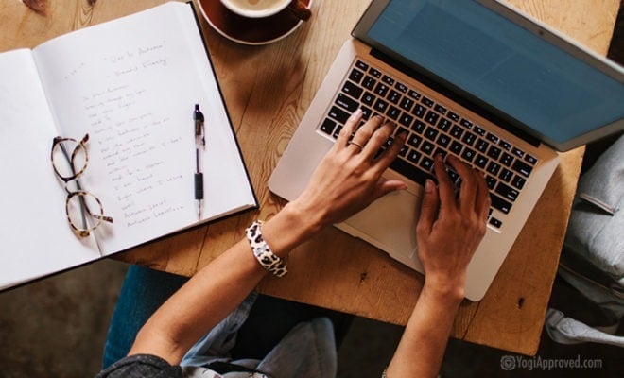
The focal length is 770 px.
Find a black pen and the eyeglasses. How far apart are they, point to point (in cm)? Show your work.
Black pen: at (199, 157), depth ≈ 97.0 cm
Eyeglasses: at (77, 197), depth ≈ 96.2 cm
Gap in the image plane ≈ 15.9 cm
Depth gap = 97.0 - 96.2 = 0.8 cm
Straight-line distance = √(gap in the image plane² + depth gap²) = √(15.9² + 0.8²) = 15.9 cm
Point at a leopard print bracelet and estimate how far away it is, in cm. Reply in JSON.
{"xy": [264, 250], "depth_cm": 95.2}
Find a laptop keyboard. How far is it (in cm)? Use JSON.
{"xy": [432, 134], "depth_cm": 97.0}
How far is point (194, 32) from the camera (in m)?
0.987
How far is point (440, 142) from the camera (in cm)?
97.0
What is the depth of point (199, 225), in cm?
97.7
